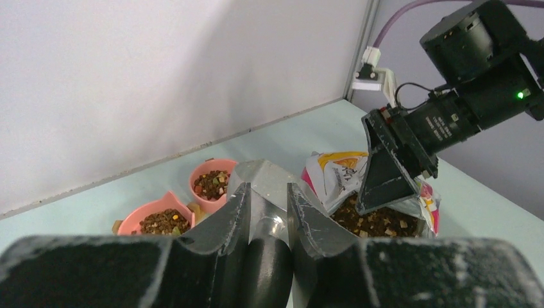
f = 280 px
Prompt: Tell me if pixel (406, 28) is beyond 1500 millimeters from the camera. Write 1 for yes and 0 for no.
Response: 0

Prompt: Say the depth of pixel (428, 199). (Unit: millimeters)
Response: 445 millimeters.

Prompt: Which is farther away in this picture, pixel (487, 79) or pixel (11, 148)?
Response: Pixel (11, 148).

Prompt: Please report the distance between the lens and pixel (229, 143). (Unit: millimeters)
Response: 757 millimeters.

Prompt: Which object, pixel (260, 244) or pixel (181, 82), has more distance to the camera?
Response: Pixel (181, 82).

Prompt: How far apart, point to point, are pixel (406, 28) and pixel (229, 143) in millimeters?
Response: 599 millimeters.

